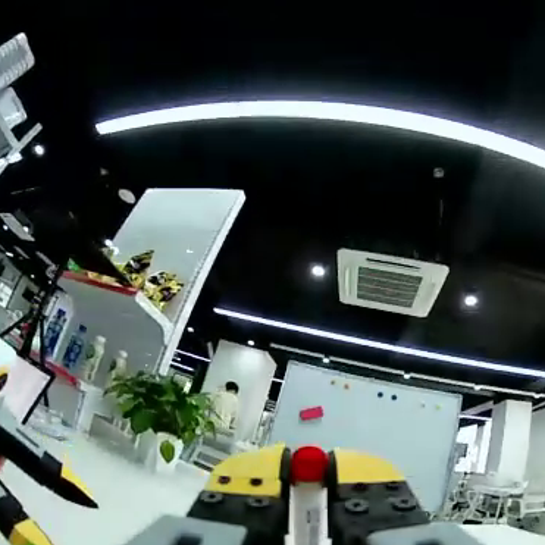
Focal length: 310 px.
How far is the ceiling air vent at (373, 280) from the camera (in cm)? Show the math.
Physical span ≈ 93.0 cm
Opposite edges: (339, 274), (438, 292)
Span in the image = √((438 - 339)² + (292 - 274)²) = 101 px
Depth = focal length × physical span / span in the image = 310 × 93.0 / 101 = 285.4 cm
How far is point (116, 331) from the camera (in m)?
1.196
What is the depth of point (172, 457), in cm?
73.7
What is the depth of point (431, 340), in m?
4.511
